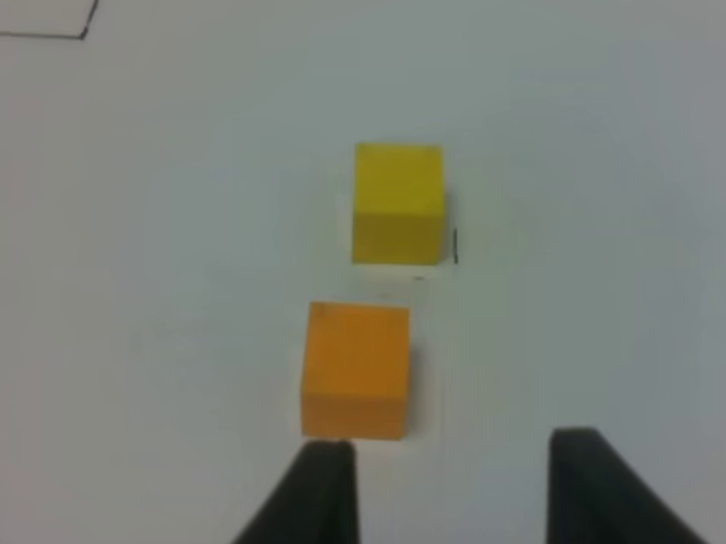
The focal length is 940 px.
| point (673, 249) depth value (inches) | 18 |
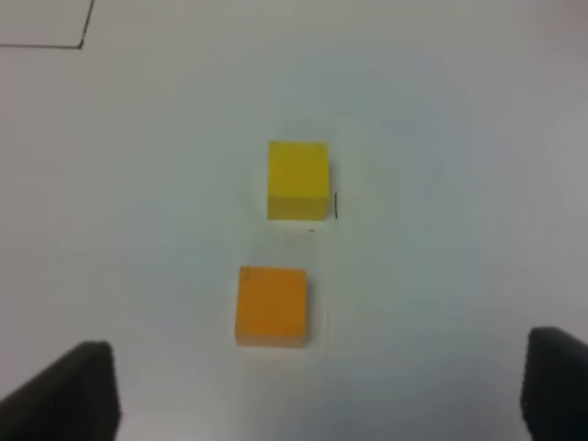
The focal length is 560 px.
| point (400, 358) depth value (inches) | 14 |
